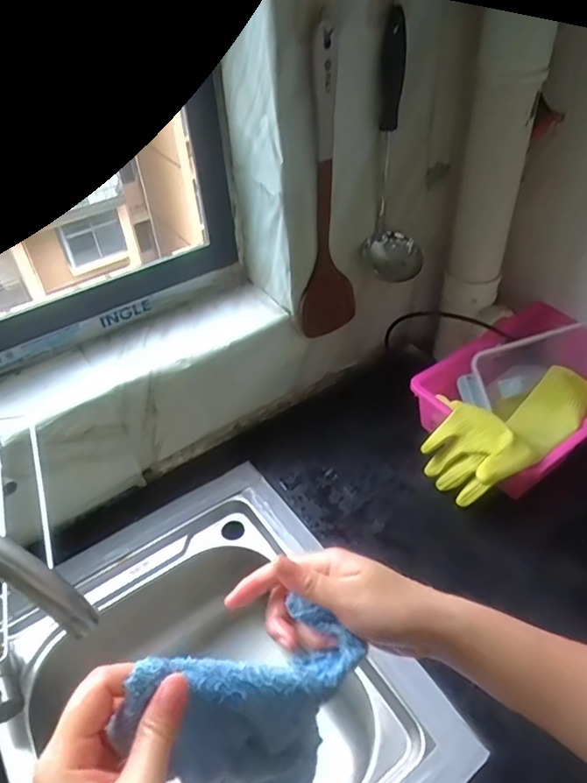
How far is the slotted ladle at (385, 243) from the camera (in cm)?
65.3
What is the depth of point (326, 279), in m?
0.649
